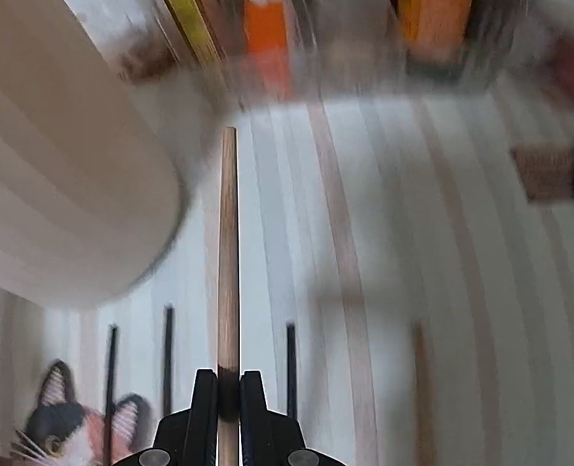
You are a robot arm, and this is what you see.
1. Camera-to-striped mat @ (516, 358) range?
213 millimeters
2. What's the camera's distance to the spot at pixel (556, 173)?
261 millimeters
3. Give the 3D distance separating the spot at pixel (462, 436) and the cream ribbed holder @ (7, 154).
275 millimeters
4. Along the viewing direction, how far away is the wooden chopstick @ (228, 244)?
137 millimeters
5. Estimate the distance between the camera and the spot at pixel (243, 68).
263 millimeters
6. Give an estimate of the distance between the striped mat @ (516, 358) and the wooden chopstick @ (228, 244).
201 millimeters
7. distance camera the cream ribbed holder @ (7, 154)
122 millimeters
